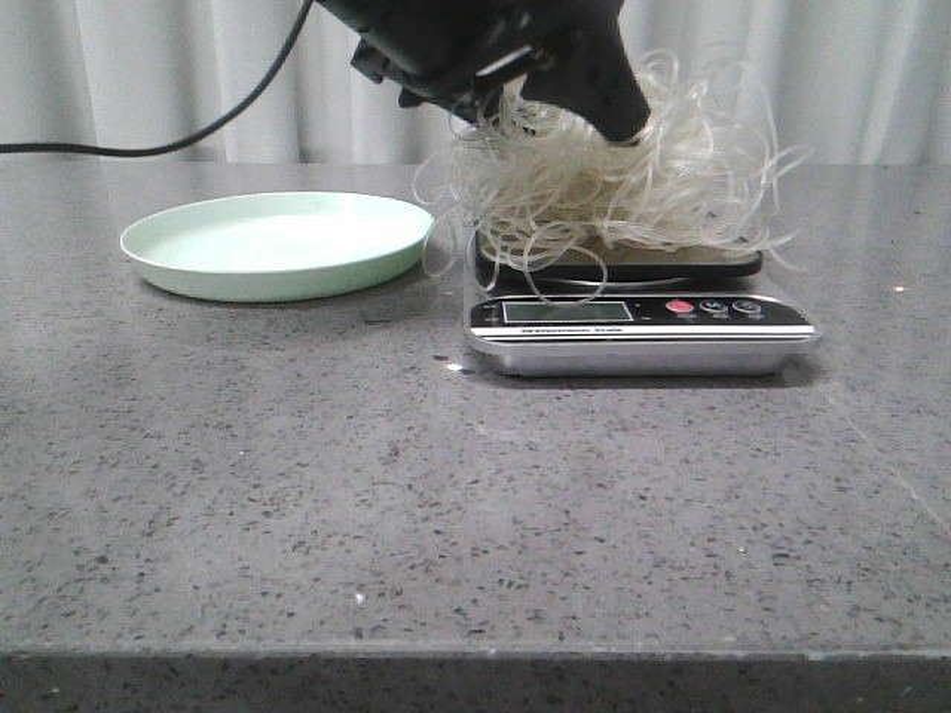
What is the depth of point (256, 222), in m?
0.522
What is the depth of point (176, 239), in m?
0.482
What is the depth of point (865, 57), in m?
0.768
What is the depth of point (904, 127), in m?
0.750
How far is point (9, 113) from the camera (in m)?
0.763
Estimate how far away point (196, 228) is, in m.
0.499
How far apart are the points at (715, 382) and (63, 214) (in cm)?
78.6
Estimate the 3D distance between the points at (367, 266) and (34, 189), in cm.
59.9
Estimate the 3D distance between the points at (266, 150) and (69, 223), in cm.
26.0
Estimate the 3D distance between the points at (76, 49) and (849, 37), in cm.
84.3
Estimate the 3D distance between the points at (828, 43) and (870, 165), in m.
0.144
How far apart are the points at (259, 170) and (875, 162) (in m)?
0.643
